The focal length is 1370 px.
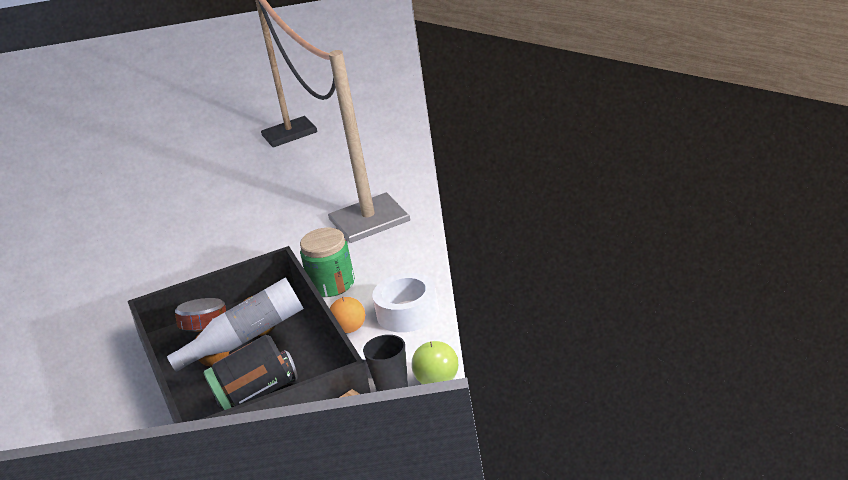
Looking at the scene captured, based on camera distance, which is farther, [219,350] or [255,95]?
[255,95]

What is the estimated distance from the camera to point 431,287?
2327 mm

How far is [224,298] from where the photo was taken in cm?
244.7

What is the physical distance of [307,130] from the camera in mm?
2964

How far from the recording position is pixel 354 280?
2454mm

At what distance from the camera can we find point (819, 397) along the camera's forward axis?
3.43 meters

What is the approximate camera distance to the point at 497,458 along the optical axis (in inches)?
134.47

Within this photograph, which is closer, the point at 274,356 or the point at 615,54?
the point at 274,356

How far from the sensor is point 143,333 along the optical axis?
90.26 inches

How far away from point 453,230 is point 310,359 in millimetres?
2090

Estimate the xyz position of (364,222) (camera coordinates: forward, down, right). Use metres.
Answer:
(2.602, -0.033, -0.113)

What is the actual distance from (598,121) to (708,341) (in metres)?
1.32

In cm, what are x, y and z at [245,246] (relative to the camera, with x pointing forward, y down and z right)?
(262.3, 1.2, -34.2)

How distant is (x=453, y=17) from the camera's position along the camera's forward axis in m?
5.63

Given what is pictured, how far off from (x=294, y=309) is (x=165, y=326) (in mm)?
308

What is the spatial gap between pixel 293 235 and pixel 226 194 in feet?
0.81

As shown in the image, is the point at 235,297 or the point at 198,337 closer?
the point at 198,337
